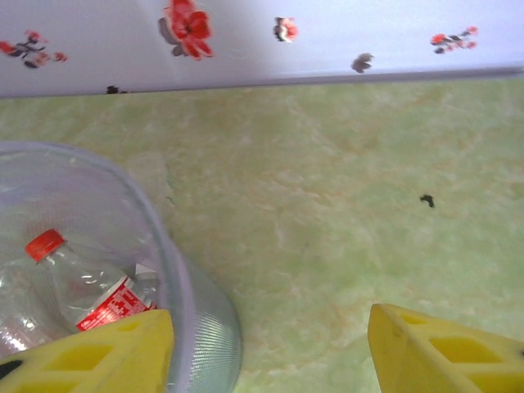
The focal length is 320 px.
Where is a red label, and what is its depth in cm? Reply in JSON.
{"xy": [123, 303], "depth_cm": 28.4}
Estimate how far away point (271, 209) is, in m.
0.478
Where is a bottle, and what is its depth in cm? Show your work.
Pixel: (104, 282)
Edges: (59, 307), (105, 263)
Apparent size = √((105 − 59)² + (307 − 263)²) = 64 px
Real size ≈ 5.6 cm
Distance from the camera = focal length × real size ÷ apparent size = 320 × 5.6 ÷ 64 = 28.0 cm
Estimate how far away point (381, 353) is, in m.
0.085
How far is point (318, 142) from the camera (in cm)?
51.6
